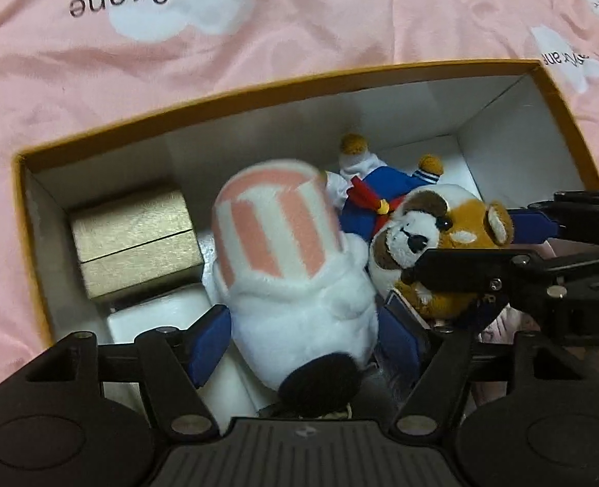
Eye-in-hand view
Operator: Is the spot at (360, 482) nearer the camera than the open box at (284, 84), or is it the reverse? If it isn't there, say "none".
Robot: the spot at (360, 482)
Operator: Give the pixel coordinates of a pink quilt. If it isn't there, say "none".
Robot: (150, 48)
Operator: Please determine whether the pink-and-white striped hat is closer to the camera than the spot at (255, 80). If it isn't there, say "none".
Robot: yes
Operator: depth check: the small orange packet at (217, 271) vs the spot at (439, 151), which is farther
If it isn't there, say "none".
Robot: none
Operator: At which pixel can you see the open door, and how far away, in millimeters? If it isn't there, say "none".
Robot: none
